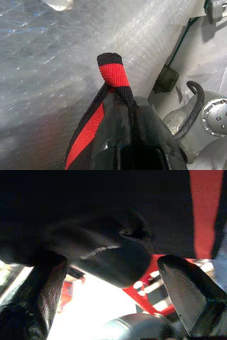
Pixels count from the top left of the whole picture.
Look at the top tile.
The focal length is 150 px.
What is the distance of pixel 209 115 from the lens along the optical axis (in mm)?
188

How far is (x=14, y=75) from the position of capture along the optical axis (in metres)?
0.095

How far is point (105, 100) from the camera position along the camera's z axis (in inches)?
3.43

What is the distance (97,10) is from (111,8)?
0.053 ft

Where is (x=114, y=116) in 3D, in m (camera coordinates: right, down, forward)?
(-0.001, 0.015, 0.067)

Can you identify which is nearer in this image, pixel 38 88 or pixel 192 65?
pixel 38 88

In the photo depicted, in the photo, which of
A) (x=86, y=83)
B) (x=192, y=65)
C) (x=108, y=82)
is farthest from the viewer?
(x=192, y=65)

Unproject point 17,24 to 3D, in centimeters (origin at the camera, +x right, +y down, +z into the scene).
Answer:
(-5.7, -3.5, 8.1)

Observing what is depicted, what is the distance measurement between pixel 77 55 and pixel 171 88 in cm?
53.6

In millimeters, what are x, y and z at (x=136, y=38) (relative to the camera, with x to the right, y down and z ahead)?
(26, -57, 177)

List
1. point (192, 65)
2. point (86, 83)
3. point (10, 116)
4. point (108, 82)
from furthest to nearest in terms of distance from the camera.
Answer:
1. point (192, 65)
2. point (86, 83)
3. point (10, 116)
4. point (108, 82)

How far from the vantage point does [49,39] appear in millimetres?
98

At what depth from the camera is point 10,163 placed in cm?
13.2

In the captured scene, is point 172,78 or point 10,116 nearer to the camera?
point 10,116

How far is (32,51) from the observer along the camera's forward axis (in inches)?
3.76

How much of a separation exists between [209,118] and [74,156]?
0.577ft

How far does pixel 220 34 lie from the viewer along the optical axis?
47.2 centimetres

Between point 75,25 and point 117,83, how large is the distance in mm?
62

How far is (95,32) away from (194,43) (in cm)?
51.1

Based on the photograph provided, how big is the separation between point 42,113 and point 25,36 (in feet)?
0.231

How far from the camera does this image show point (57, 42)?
10.4 cm

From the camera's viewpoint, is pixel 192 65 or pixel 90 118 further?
pixel 192 65

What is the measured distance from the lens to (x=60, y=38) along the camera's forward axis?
10.4 centimetres
